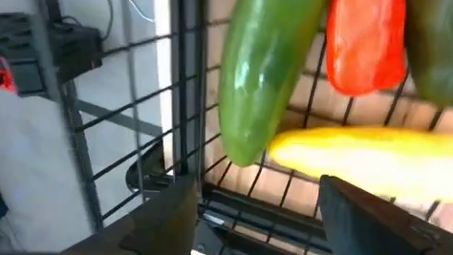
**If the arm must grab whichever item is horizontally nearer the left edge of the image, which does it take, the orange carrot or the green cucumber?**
the green cucumber

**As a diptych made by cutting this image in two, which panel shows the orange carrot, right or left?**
right

